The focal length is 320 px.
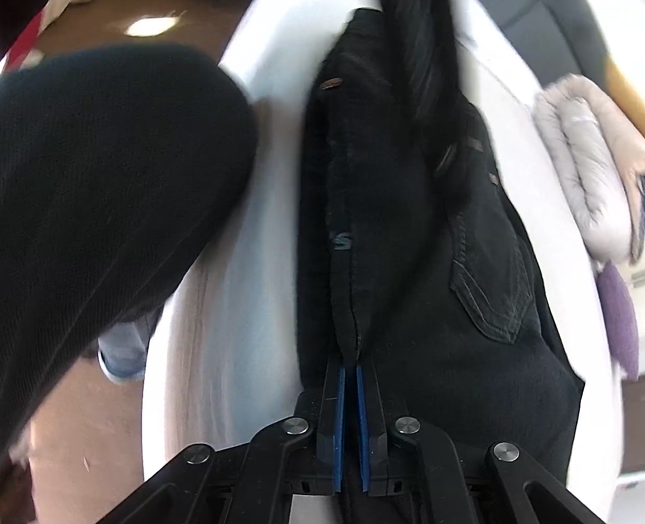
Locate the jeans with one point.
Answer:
(435, 268)

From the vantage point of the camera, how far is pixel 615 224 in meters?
0.750

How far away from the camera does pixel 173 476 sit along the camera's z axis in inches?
2.23

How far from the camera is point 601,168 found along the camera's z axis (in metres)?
0.799

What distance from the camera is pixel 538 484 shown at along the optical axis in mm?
47

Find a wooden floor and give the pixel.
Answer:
(99, 423)

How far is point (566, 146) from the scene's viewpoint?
96.8 centimetres

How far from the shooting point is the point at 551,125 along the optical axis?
1.045m
